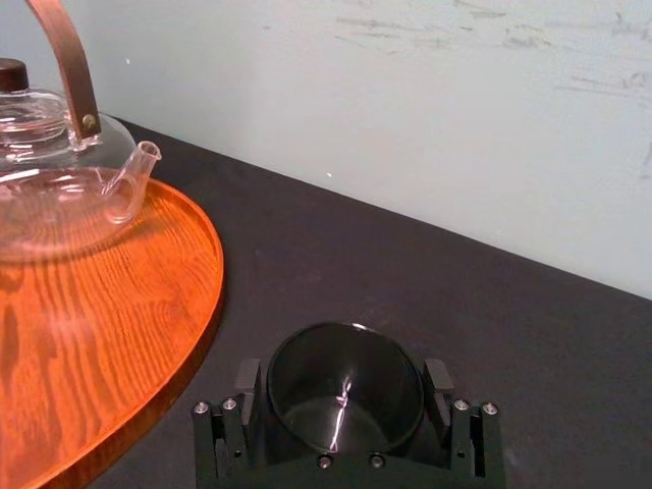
[INFO] real distance point x=346, y=152 to point x=438, y=399: 0.292 m
[INFO] camera-to-point x=586, y=337 distance: 0.281 m
[INFO] real distance point x=62, y=378 to point x=104, y=141: 0.161 m
[INFO] foreground pick, point x=346, y=152 vs point x=101, y=455: point x=101, y=455
[INFO] point x=104, y=141 camera distance: 0.279 m
